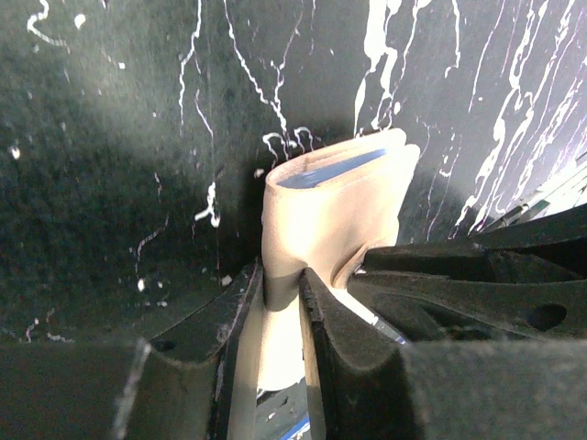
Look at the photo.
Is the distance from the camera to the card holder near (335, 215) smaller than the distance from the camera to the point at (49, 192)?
Nope

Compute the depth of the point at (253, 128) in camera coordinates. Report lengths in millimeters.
Estimated at 119 millimeters.

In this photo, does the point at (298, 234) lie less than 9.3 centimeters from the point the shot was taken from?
Nope

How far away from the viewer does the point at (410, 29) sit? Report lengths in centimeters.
Looks like 14.7 centimeters.

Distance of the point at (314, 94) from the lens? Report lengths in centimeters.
It's 13.0 centimeters away.

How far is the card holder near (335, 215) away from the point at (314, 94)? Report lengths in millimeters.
It comes to 41 millimeters.

